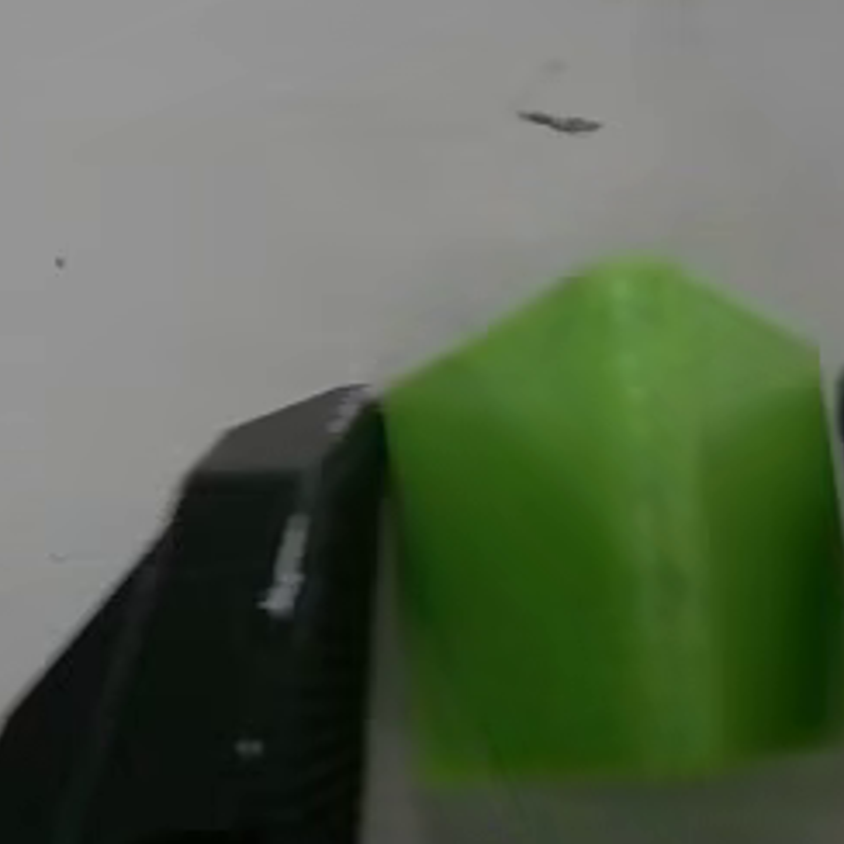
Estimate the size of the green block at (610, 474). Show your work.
Real span ~ 3.1 cm
Edges: (588, 270), (644, 776)
Span in pixels = sqrt((644 - 588)**2 + (776 - 270)**2) = 509 px
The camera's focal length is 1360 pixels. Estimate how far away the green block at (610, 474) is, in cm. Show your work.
Depth = focal length * real span / span in pixels = 1360 * 3.1 / 509 = 8.3 cm
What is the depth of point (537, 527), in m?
0.084
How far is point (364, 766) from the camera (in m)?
0.090
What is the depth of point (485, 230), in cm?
10.9
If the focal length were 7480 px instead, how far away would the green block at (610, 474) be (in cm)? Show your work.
Depth = focal length * real span / span in pixels = 7480 * 3.1 / 509 = 45.6 cm
